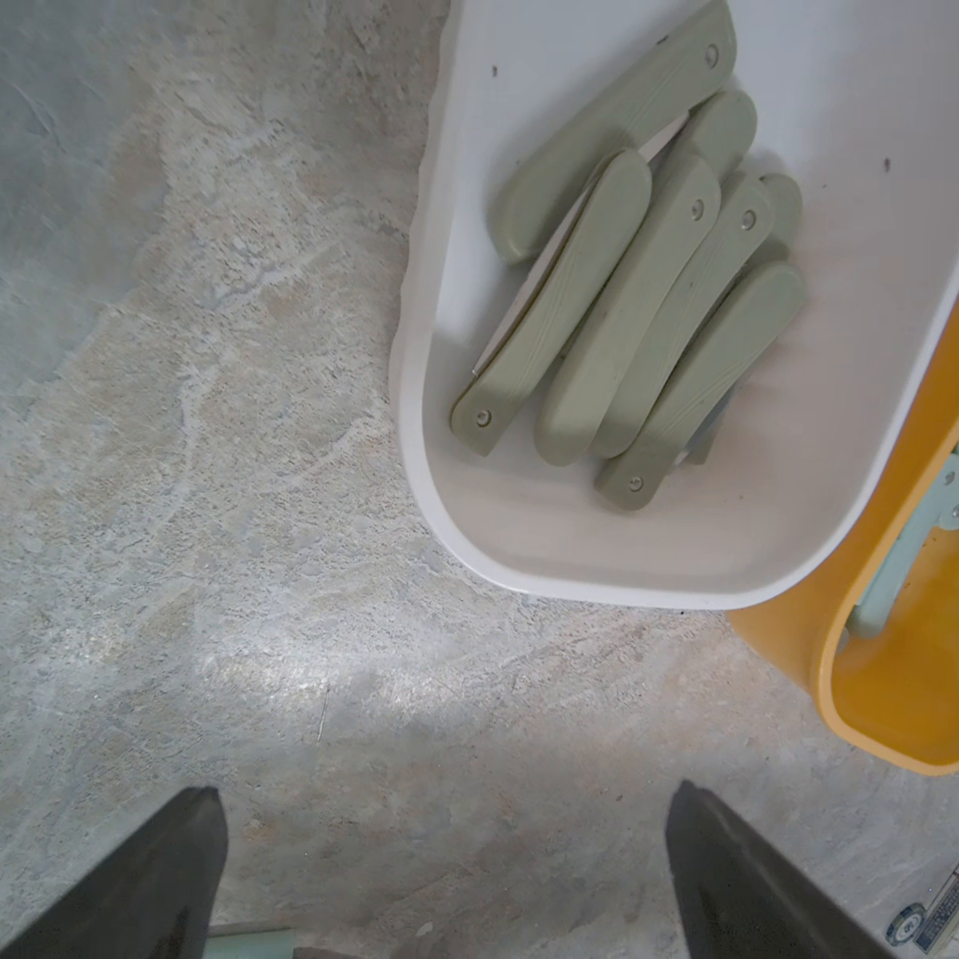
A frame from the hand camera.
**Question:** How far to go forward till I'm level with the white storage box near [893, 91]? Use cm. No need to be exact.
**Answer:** About 15 cm along the axis.

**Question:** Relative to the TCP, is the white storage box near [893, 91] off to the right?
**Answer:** yep

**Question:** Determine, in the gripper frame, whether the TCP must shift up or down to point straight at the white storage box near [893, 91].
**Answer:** You'd move up.

